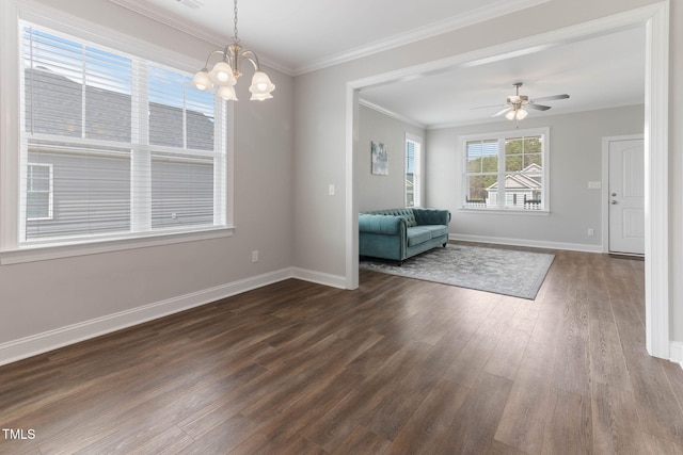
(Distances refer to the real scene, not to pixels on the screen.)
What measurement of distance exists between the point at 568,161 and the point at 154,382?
750 cm

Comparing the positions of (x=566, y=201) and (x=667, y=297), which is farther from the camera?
(x=566, y=201)

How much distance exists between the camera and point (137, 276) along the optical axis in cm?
284

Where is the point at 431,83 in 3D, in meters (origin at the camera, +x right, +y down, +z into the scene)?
(1.32, -2.12, 4.80)

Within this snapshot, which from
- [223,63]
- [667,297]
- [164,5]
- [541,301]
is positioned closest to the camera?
[223,63]

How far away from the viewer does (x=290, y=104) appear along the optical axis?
4.22 m

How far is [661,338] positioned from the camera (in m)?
2.22

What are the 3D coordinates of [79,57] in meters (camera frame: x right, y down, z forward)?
(-1.98, -1.29, 2.47)

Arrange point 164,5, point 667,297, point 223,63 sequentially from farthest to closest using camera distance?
point 164,5, point 667,297, point 223,63

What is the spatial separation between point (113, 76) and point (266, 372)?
2616 millimetres

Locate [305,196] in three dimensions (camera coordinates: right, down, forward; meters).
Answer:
(-0.46, -0.40, 4.19)

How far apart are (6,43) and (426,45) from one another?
127 inches

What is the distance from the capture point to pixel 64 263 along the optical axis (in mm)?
2426

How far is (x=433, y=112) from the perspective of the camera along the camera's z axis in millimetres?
6617

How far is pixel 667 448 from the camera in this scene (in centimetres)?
143

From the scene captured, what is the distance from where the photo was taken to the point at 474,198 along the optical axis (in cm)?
761

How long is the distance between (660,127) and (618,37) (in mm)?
1985

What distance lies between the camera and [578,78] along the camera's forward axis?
4645 millimetres

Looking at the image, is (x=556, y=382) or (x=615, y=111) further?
(x=615, y=111)

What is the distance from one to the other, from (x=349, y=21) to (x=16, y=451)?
11.9 ft

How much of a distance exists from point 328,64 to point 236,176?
171cm

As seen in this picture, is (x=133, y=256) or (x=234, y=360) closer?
(x=234, y=360)

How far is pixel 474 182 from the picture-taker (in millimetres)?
7586
